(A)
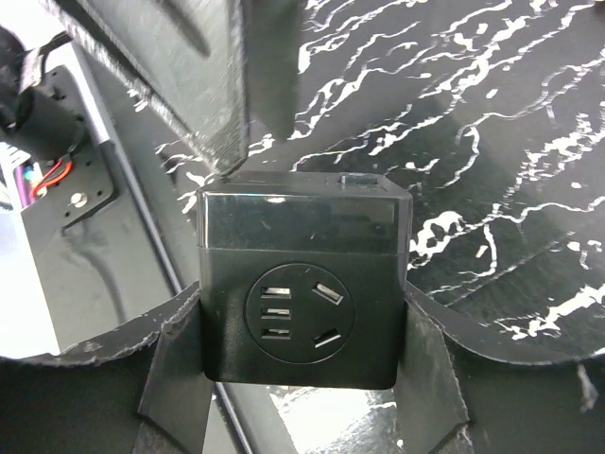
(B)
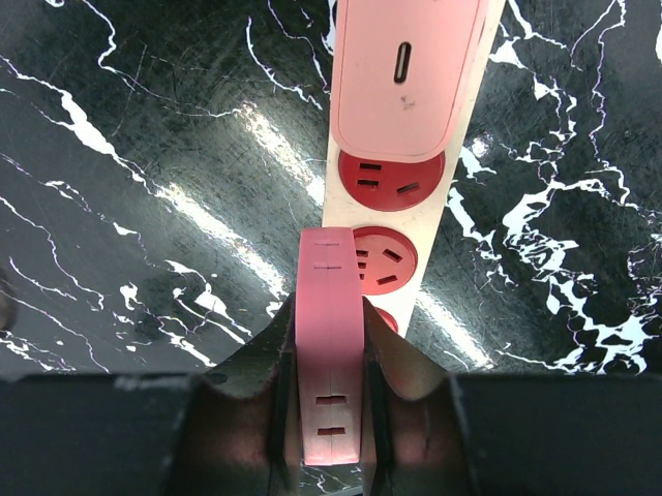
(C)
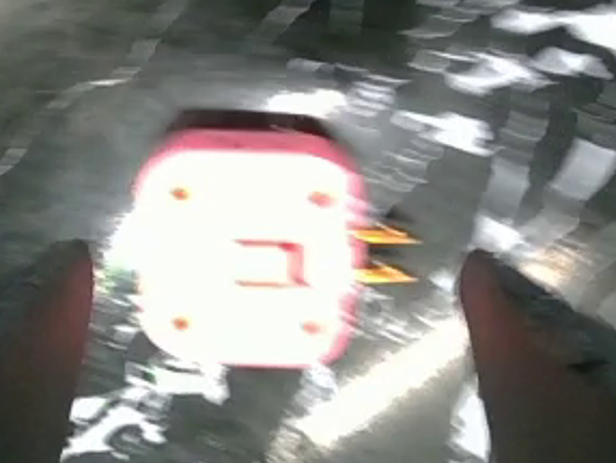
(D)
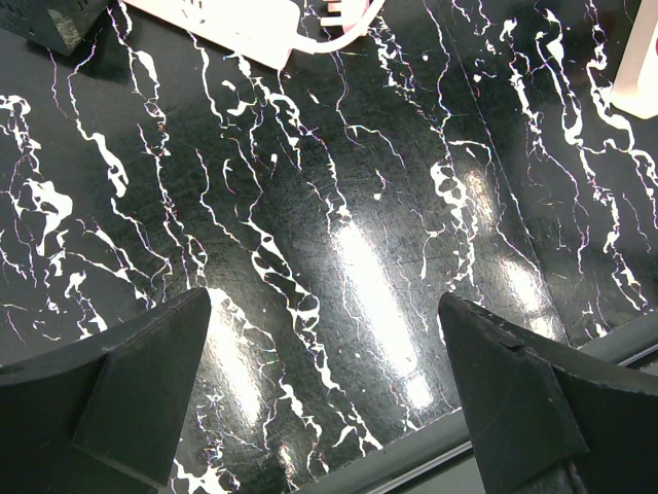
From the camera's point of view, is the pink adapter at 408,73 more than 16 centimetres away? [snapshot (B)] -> No
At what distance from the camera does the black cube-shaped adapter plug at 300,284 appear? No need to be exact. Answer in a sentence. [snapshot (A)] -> The scene depth at the black cube-shaped adapter plug at 300,284 is 10 centimetres.
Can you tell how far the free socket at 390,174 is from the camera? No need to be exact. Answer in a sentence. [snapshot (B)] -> The free socket at 390,174 appears at a camera distance of 14 centimetres.
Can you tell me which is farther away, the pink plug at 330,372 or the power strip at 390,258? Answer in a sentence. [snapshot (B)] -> Seen from the camera, of the pink plug at 330,372 and the power strip at 390,258 the further one is the power strip.
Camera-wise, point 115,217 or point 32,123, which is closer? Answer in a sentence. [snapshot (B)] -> Between point 115,217 and point 32,123, the one more in the foreground is point 32,123.
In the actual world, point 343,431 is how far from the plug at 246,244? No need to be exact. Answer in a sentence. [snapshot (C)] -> In the real scene, point 343,431 and the plug at 246,244 are separated by 8 centimetres, point to point.
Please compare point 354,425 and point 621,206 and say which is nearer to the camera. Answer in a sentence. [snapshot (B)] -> For point 354,425 versus point 621,206, closer to the camera is point 354,425.
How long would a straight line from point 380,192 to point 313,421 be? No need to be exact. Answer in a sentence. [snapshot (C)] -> Between point 380,192 and point 313,421, the distance is 8 centimetres.
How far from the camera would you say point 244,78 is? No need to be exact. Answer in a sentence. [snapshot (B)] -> The image puts point 244,78 at a depth of 15 centimetres.
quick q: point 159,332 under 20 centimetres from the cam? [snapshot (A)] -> Yes
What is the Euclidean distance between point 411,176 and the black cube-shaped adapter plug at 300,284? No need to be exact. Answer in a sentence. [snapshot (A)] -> Point 411,176 and the black cube-shaped adapter plug at 300,284 are 24 centimetres apart.
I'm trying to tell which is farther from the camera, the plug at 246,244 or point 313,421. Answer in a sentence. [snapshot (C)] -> Of the plug at 246,244 and point 313,421, the one farther from the camera is point 313,421.
